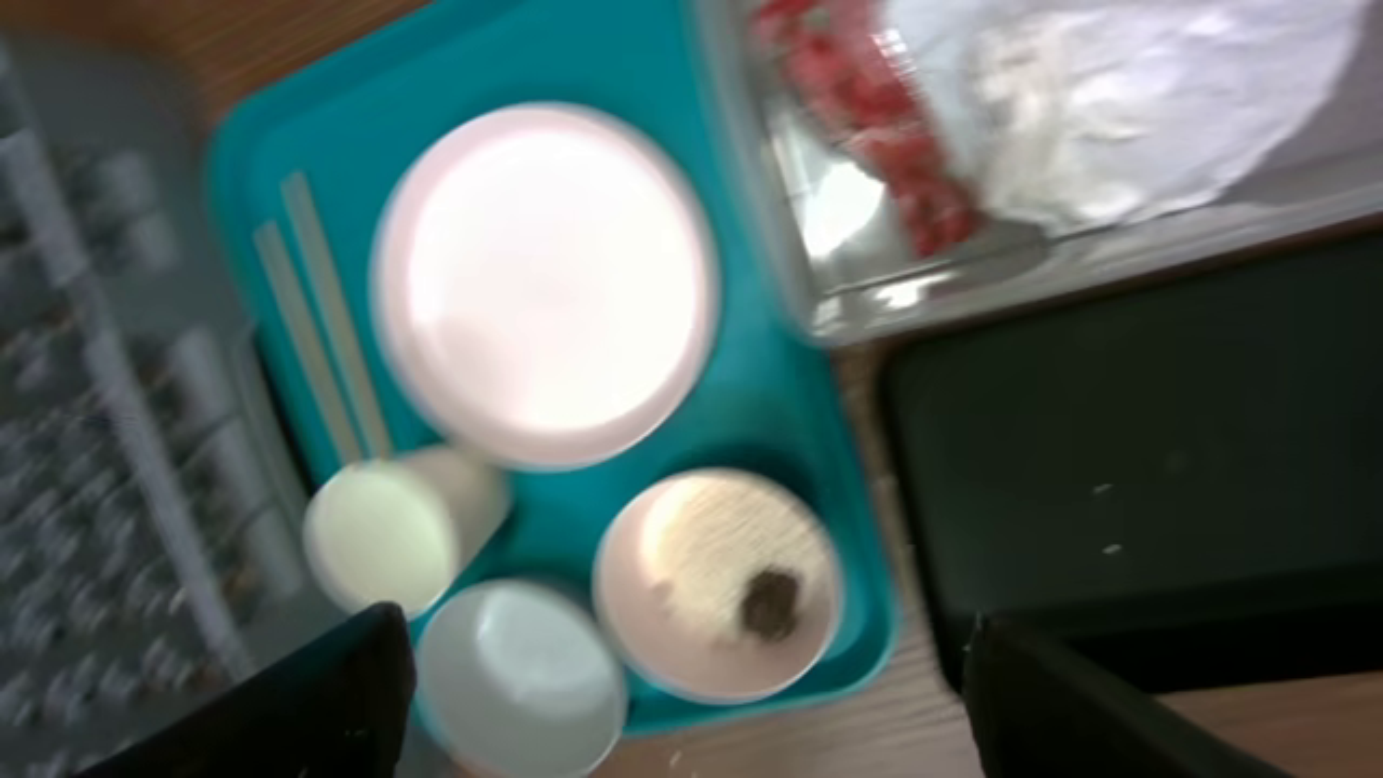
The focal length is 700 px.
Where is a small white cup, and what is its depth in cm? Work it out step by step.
Location: (405, 515)
Edge pixels: (340, 471), (459, 572)
Apparent size = √((459 − 340)² + (572 − 471)²) = 156 px
True size ≈ 7.4 cm
Depth = focal length × true size / apparent size = 700 × 7.4 / 156 = 33.2 cm
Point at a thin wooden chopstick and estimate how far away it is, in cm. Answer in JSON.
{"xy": [271, 247], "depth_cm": 41.0}
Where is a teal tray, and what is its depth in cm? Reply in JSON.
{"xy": [478, 55], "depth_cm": 37.0}
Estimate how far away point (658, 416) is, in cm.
36.6
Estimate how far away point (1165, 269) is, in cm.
32.0
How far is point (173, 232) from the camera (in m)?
0.375
